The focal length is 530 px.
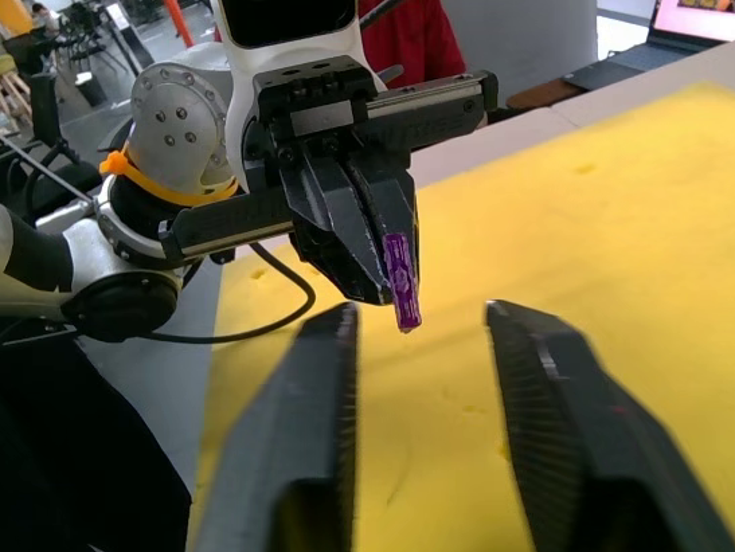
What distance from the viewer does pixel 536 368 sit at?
74 mm

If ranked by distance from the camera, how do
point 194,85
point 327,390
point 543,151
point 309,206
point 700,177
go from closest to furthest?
point 327,390, point 309,206, point 194,85, point 700,177, point 543,151

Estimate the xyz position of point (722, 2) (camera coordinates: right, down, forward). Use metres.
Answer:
(0.710, -0.550, 1.043)

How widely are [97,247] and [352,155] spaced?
0.209m

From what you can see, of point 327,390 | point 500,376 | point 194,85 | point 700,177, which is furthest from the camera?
point 700,177

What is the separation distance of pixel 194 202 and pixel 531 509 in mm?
241

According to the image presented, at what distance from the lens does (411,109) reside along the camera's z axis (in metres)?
0.162

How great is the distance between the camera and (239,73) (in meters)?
0.164

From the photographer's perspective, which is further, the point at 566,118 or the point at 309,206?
the point at 566,118

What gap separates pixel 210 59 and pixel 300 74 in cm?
9.5

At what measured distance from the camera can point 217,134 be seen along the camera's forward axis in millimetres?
238

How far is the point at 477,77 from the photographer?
0.555 ft

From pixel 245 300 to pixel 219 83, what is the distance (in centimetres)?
24.4

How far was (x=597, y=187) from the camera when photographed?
41.9 cm

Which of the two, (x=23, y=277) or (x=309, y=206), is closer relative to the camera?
(x=309, y=206)

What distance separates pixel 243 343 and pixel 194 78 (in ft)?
0.734

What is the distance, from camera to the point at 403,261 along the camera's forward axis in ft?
0.344

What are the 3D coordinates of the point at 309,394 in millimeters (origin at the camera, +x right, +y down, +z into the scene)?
(-7, 15, 67)

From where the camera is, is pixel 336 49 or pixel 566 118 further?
pixel 566 118

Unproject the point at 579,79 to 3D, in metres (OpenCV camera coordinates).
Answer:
(0.480, -0.444, 1.190)

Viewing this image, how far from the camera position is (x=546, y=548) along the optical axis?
0.072 m

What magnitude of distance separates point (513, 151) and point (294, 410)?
1.678 feet

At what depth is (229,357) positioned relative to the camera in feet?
1.303
